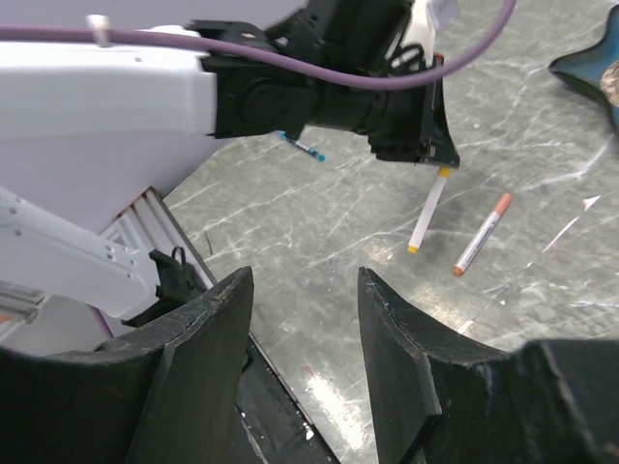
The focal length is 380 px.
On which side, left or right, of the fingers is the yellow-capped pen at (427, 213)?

right

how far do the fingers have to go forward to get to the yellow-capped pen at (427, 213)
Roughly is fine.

0.21 metres

